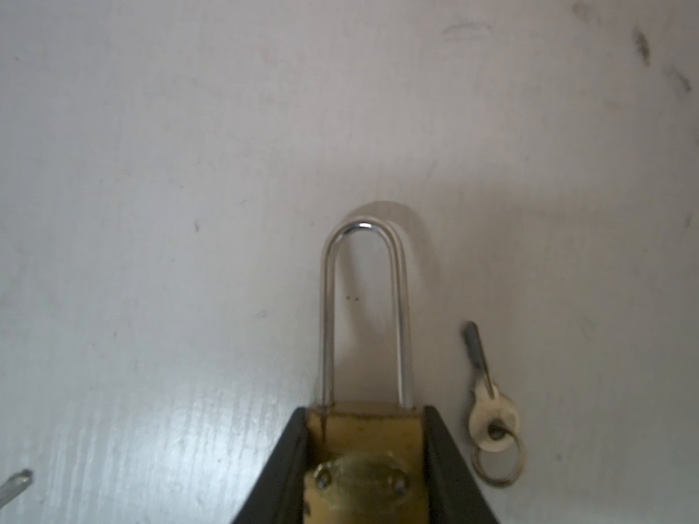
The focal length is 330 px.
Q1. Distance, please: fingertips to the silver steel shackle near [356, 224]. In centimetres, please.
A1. about 5 centimetres

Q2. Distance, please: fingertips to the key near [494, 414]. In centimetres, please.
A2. about 4 centimetres

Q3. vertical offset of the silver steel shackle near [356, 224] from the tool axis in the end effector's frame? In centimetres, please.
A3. 5 centimetres up

